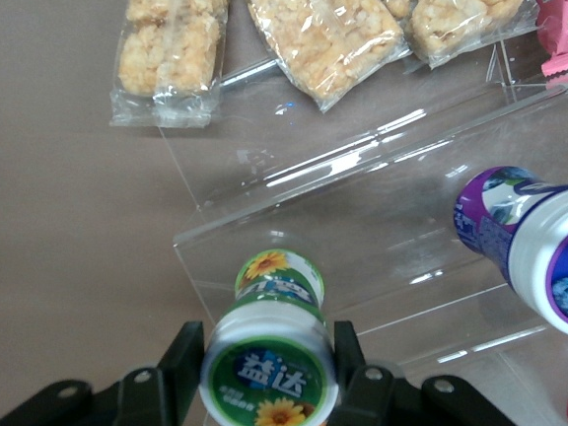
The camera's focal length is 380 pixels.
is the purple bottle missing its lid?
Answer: no, it has a white lid on
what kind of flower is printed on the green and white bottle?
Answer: a yellow, daisy-like flower
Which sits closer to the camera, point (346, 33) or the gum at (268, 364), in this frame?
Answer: the gum at (268, 364)
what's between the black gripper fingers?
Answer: the green and white bottle
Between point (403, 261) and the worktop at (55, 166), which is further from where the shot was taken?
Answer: the worktop at (55, 166)
